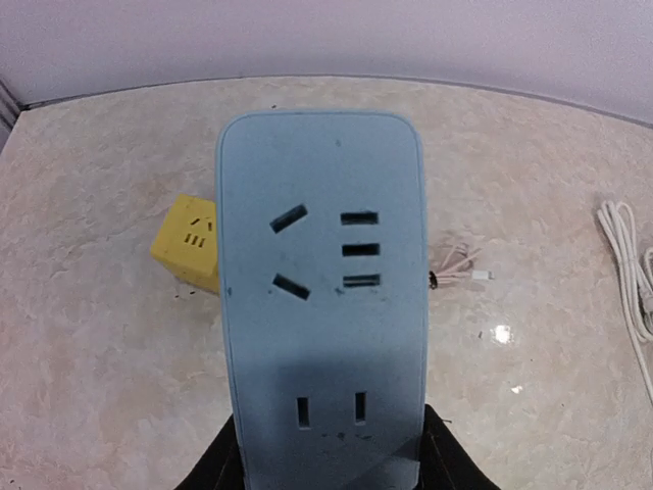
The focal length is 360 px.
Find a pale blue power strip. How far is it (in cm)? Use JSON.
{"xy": [321, 296], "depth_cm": 7.2}
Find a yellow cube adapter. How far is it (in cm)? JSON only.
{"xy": [187, 240], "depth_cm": 26.4}
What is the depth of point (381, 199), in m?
0.072
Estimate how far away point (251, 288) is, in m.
0.070
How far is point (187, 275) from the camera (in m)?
0.280
